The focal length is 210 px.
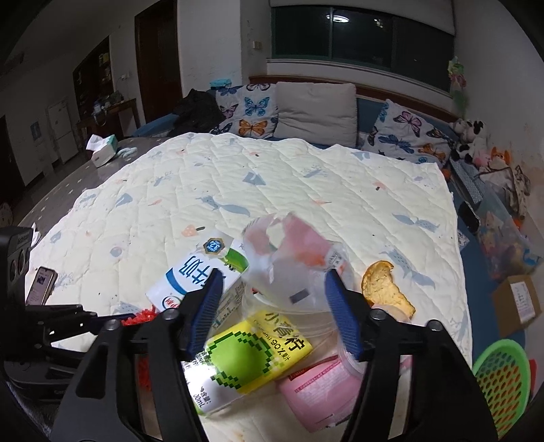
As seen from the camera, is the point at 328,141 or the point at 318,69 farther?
the point at 318,69

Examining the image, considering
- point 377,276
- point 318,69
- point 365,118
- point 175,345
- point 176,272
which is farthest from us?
point 318,69

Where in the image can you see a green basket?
(503, 374)

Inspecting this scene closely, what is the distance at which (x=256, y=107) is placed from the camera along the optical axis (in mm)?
1443

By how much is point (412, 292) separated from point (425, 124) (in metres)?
1.424

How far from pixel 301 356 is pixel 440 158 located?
1519 millimetres

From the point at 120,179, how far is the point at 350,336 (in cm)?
56.2

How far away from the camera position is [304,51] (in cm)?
175.8

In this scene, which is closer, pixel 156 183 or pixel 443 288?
pixel 443 288

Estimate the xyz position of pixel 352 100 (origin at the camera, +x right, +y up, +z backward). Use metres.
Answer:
(0.540, 0.817, -1.195)

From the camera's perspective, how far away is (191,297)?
0.089 m

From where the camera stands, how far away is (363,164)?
16.64 inches

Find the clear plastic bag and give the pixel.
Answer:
[289,258]

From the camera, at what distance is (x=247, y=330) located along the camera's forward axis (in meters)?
0.140

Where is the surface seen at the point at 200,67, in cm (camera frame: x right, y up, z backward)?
(-73.3, 151.0, -158.5)

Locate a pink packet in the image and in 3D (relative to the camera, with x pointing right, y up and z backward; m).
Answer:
[323,388], at (0.037, -0.126, -0.116)

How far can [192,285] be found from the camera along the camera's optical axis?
171 millimetres

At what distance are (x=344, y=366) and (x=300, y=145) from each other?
1.555ft

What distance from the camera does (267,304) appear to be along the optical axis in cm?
15.1

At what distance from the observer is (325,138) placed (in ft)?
4.379
